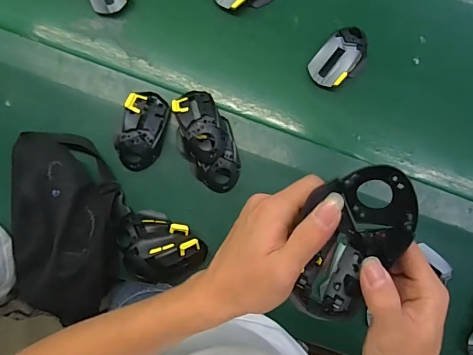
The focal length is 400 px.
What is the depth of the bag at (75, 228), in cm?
57.2
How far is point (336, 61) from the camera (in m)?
0.630
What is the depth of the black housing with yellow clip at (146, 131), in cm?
61.1
